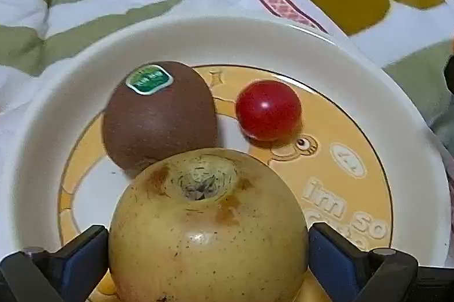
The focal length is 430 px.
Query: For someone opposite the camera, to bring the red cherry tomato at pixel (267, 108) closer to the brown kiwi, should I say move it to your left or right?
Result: right
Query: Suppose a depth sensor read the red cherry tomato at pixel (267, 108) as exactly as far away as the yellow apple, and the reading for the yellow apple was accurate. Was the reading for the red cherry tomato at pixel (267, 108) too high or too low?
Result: too low
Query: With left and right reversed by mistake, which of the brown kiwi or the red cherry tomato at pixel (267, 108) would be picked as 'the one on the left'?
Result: the red cherry tomato
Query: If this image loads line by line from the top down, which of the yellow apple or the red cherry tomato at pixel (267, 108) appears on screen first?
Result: the red cherry tomato
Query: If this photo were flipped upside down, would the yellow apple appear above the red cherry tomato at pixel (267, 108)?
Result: yes
